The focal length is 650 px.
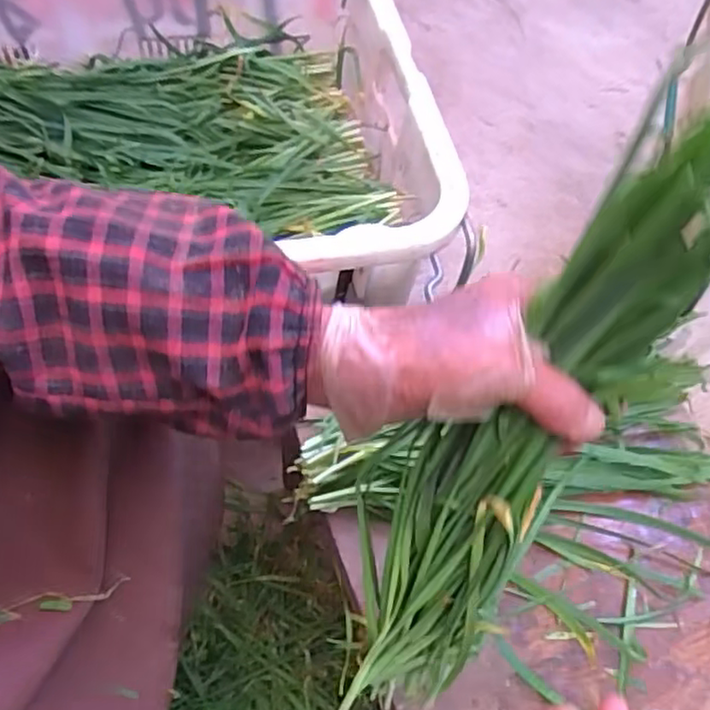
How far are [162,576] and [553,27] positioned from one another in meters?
1.284

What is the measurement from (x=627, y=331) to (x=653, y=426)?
0.341m

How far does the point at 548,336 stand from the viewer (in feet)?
0.971

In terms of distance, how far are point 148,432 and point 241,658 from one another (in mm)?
334

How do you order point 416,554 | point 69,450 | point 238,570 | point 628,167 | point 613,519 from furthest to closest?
point 238,570, point 613,519, point 69,450, point 416,554, point 628,167

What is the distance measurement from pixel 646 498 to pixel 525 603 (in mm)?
153

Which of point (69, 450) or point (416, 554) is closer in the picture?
point (416, 554)

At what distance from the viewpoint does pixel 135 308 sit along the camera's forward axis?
11.53 inches

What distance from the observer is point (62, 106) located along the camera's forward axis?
2.421 feet

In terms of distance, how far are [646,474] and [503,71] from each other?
3.019 ft

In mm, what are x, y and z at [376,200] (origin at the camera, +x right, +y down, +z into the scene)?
(21, -142, 657)

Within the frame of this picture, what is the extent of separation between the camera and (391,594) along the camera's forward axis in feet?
1.180

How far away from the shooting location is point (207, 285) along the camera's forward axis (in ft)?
0.977

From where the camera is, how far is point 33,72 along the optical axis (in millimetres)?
769

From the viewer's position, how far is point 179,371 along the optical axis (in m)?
0.300

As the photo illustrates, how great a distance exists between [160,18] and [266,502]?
1.879 ft

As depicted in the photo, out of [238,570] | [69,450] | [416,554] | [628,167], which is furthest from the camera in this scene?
[238,570]

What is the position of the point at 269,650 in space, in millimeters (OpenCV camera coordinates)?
(-89, 312, 642)

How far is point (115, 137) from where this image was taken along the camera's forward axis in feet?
2.449

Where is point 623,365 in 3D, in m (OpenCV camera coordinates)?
(0.123, 0.008, 0.299)

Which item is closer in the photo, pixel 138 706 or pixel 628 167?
pixel 628 167

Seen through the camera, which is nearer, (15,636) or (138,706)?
(15,636)

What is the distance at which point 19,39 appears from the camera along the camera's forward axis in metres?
0.796
